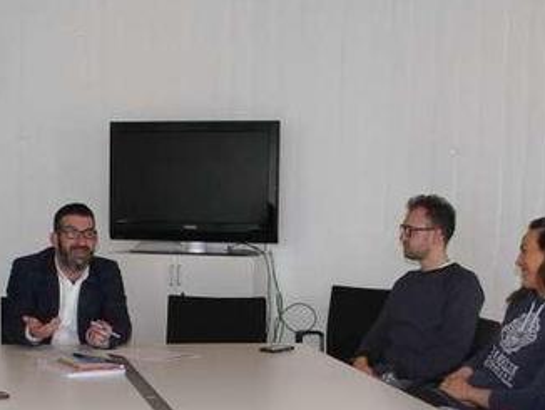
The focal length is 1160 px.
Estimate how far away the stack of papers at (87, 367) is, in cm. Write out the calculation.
Edges: (60, 366), (124, 366)
Real size ~ 23.7 cm
Apparent size = 124 - 60 = 64 px
Depth = focal length * real size / apparent size = 1160 * 23.7 / 64 = 429.6 cm
